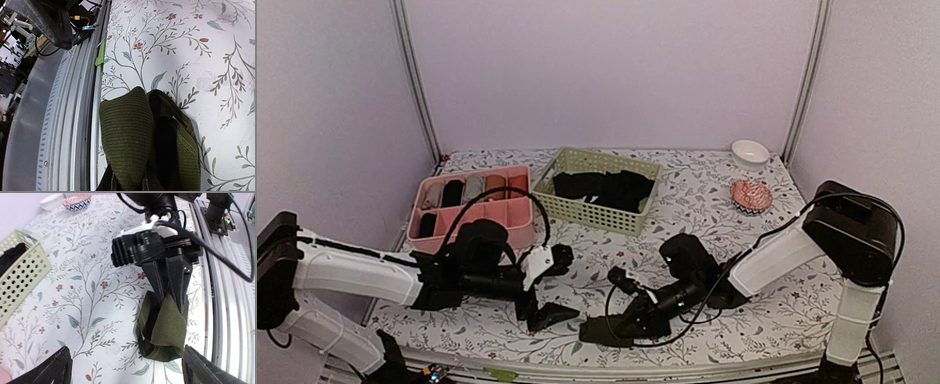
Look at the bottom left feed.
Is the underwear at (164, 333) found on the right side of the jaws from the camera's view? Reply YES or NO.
YES
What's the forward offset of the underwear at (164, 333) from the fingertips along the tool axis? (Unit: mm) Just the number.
47
